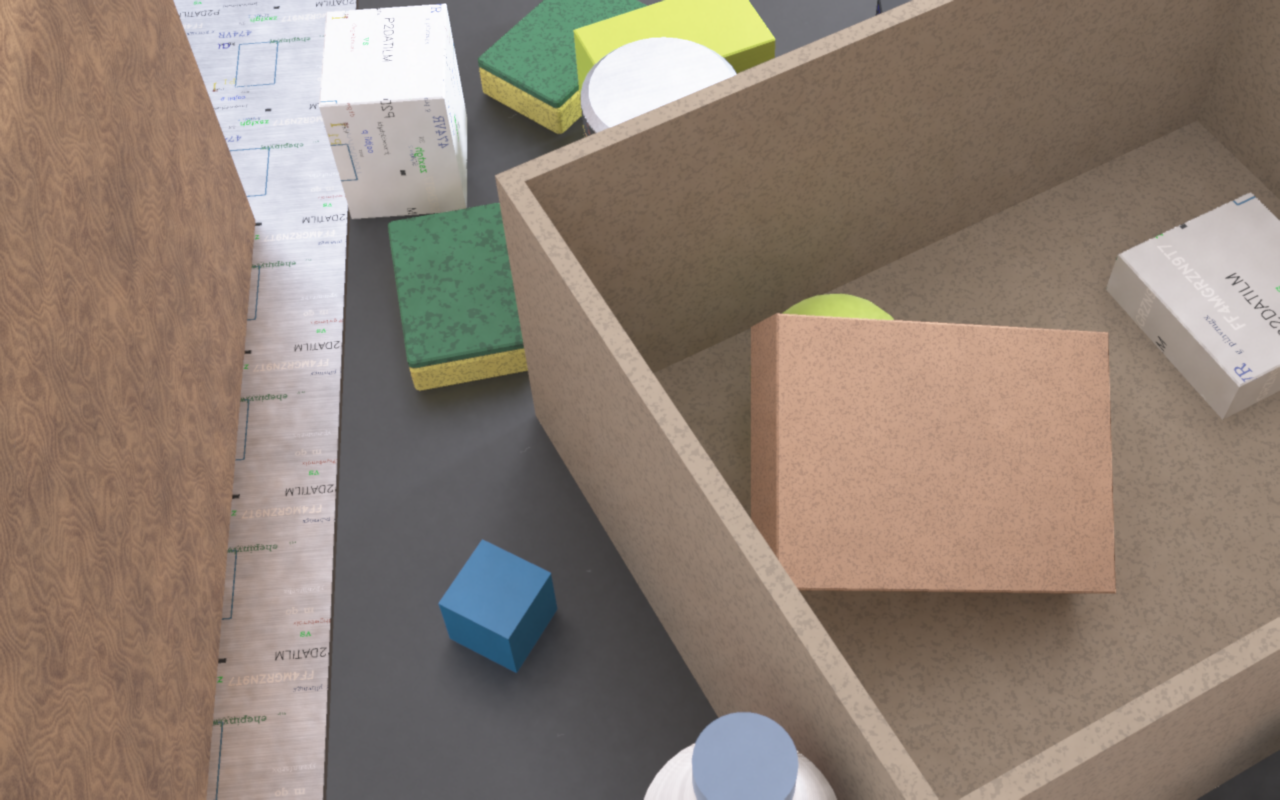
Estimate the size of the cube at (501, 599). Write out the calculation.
Real size ≈ 4.5 cm
Edge pixels: (475, 650), (522, 559)
Size in pixels = sqrt((522 - 475)^2 + (650 - 559)^2) = 102 px
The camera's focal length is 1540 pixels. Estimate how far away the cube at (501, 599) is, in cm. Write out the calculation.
Depth = focal length * real size / size in pixels = 1540 * 4.5 / 102 = 67.9 cm
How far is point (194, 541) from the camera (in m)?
1.369
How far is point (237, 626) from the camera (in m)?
1.432
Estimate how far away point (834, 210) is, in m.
0.718
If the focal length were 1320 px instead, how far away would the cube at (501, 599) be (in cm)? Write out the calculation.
Depth = focal length * real size / size in pixels = 1320 * 4.5 / 102 = 58.2 cm
